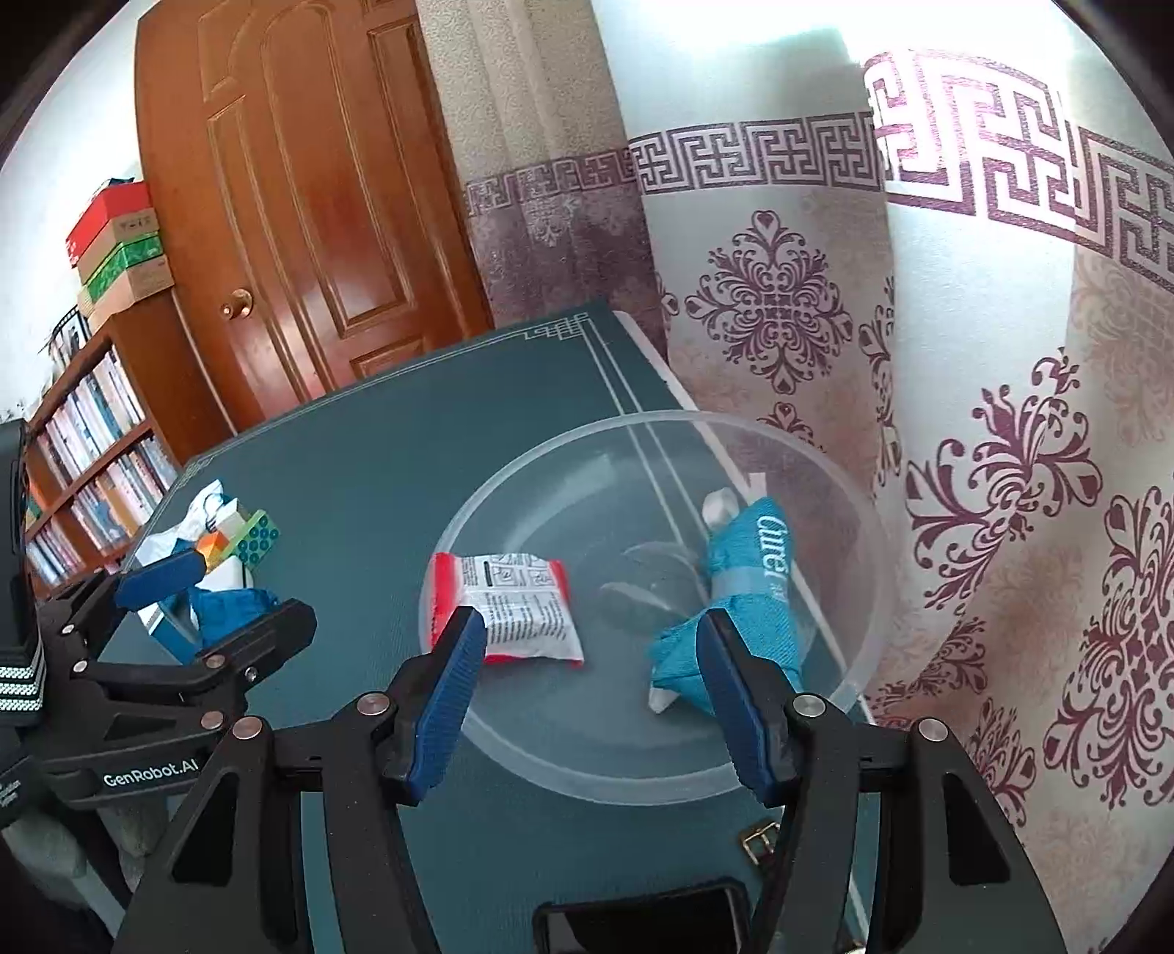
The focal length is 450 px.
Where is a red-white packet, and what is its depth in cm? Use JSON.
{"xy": [515, 591], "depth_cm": 19.9}
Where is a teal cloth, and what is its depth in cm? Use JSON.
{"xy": [760, 614], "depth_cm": 15.7}
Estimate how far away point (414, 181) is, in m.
0.697
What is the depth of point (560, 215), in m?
0.486
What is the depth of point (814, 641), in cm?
18.1
